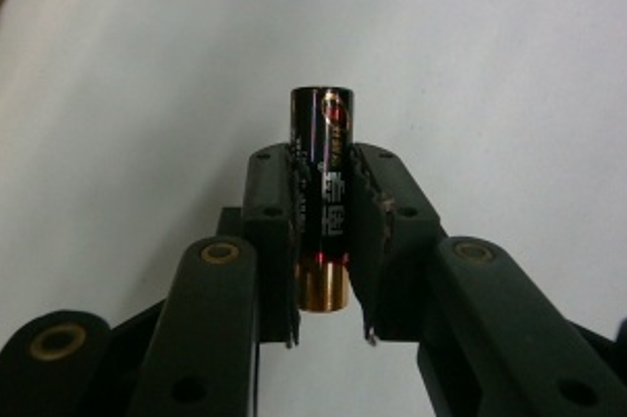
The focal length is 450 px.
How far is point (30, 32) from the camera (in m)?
0.17
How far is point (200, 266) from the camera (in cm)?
6.8
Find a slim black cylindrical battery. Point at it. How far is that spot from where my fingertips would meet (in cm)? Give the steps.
Where the fingertips would meet: at (316, 198), depth ~ 11.4 cm
Slim black cylindrical battery: at (318, 102), depth ~ 8.5 cm
Ahead = object depth - fingertip depth = 8.5 - 11.4 = -2.9 cm
Right of the fingertips ~ -0.2 cm
Down from the fingertips ~ -2.0 cm
Straight-line distance = sqrt(ahead**2 + right**2 + down**2) = sqrt((-2.9)**2 + (-0.2)**2 + (-2.0)**2) = 3.5 cm
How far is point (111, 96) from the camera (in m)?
0.17
